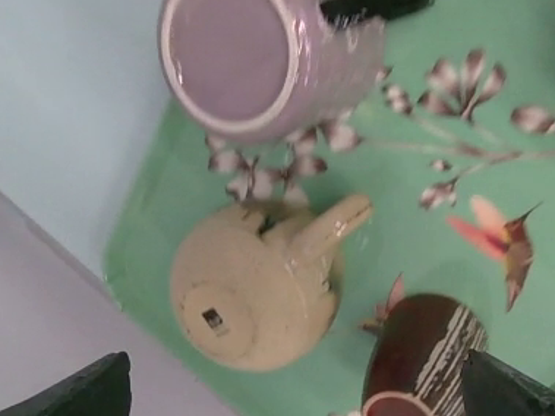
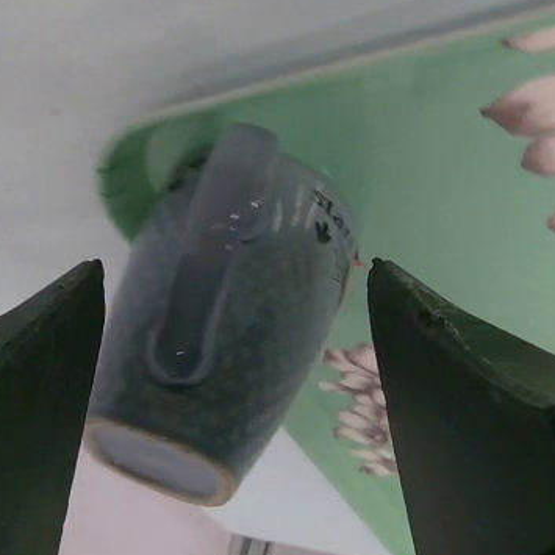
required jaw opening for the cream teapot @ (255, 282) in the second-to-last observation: 3.8 inches
